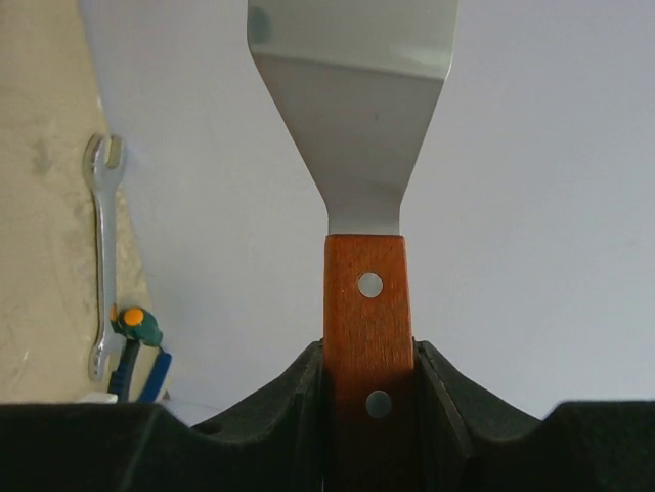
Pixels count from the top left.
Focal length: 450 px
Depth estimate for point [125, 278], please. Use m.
Looks like 0.439 metres.
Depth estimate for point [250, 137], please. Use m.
Looks like 0.341 metres.
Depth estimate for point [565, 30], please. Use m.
Looks like 0.239 metres.
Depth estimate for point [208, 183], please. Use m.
Looks like 0.382 metres.
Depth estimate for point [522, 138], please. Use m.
Looks like 0.287 metres.
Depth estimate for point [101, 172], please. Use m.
Looks like 0.355 metres.
